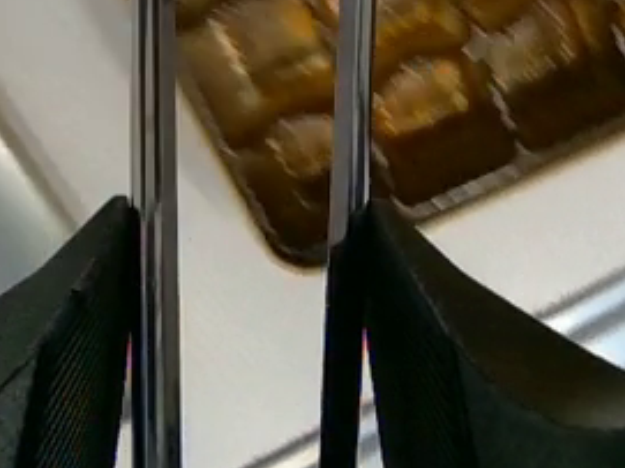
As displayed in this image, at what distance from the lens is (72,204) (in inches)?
13.38

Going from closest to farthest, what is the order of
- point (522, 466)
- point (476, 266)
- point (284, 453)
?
point (522, 466) → point (476, 266) → point (284, 453)

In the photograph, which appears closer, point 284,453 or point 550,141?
point 550,141

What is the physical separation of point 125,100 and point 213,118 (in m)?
0.056

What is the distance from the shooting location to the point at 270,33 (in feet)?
0.950

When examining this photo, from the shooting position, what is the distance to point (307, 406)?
0.391 metres

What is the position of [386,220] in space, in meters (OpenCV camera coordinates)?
(0.011, -0.002, 0.135)

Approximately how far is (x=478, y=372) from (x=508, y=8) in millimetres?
231

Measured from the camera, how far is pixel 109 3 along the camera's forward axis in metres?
0.307

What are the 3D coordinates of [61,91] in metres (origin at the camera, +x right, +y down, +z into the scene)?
(-0.091, -0.052, 0.320)

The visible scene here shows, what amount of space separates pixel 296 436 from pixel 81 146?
0.510 ft

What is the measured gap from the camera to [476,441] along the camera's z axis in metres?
0.069

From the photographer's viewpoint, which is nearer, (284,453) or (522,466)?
(522,466)

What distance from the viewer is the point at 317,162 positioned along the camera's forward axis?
0.310 meters

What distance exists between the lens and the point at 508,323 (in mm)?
98

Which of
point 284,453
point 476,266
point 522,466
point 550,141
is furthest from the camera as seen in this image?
point 284,453

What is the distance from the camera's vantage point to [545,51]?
0.997 feet

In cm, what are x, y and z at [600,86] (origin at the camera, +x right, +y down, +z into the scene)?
(9.5, -4.9, 29.9)

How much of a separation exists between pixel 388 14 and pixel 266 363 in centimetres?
15.7

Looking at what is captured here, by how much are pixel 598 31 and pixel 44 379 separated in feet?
0.850

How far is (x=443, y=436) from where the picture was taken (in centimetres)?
8.3

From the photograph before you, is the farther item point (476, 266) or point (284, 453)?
point (284, 453)

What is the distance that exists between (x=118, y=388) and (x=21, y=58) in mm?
228
